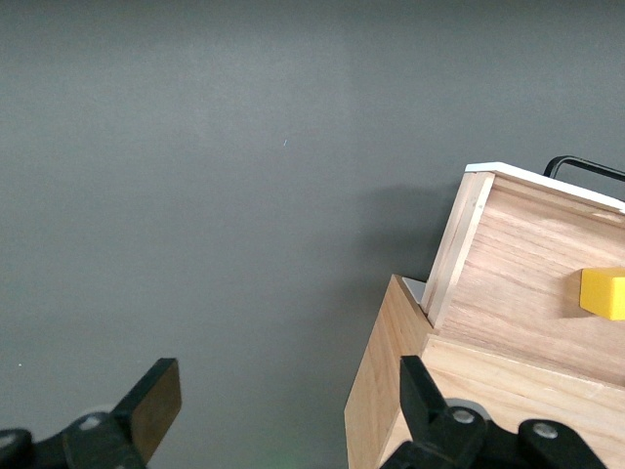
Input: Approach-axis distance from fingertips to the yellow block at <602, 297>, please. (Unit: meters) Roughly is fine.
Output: 0.25 m
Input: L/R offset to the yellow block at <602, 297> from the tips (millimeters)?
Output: Right 330 mm
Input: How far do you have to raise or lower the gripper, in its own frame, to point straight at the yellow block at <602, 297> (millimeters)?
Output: Down 26 mm
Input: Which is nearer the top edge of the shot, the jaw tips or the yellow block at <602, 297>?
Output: The yellow block at <602, 297>
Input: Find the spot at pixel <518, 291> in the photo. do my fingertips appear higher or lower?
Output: Lower
